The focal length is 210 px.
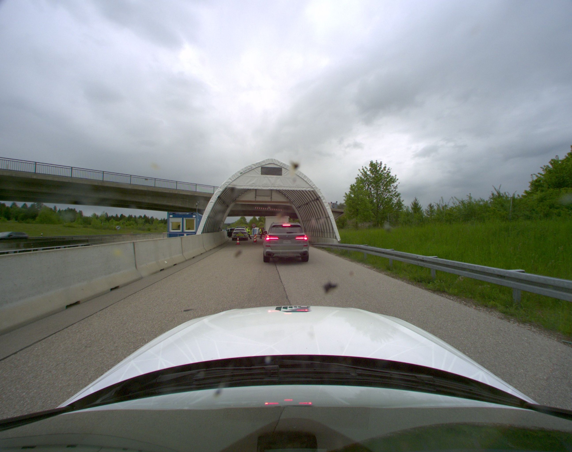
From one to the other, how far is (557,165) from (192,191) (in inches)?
1351

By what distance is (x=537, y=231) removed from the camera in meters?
6.76

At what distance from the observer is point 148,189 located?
26.7 metres

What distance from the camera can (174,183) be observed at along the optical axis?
2854 centimetres

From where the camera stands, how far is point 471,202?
613 inches

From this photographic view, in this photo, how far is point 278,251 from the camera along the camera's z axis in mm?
8557

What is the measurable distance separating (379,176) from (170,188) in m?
28.3

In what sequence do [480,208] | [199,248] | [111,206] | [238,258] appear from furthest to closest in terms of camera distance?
[111,206]
[480,208]
[199,248]
[238,258]

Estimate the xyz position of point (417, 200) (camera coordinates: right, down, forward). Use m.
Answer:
(33.84, -6.45, 56.77)

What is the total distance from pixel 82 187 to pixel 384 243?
1257 inches

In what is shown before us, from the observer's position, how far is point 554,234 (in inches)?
237

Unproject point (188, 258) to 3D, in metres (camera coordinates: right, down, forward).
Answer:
(-4.97, 1.65, 10.48)

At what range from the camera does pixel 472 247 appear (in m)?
7.31

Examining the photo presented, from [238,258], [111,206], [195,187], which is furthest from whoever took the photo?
[111,206]

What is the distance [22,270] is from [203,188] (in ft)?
94.8

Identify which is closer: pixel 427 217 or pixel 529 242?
pixel 529 242

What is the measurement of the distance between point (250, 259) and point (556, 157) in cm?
1966

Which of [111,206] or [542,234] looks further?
[111,206]

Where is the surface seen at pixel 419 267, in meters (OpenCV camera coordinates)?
(4.50, 1.47, 7.41)

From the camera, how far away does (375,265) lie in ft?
26.8

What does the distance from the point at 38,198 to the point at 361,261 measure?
42.5 meters

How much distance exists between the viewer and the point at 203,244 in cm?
1354

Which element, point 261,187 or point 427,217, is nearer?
point 261,187
